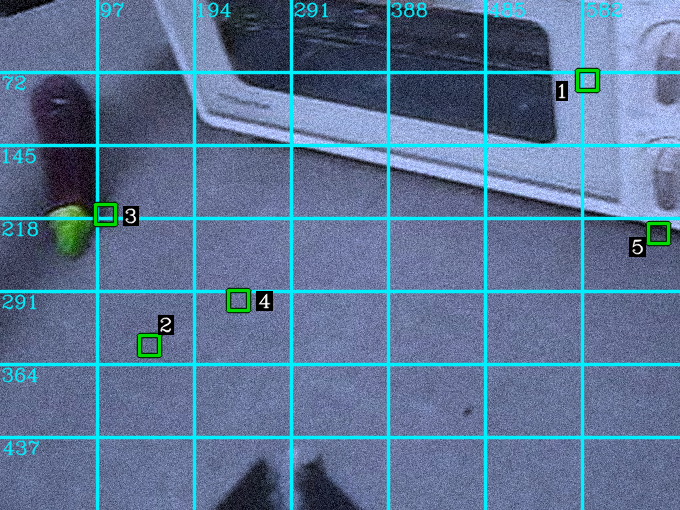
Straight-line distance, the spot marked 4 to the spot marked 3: 5 inches.
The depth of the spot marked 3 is 30 inches.
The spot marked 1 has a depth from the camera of 23 inches.
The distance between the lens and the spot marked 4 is 28 inches.
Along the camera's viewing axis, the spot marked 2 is 27 inches out.
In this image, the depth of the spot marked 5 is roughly 26 inches.
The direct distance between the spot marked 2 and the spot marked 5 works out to 12 inches.
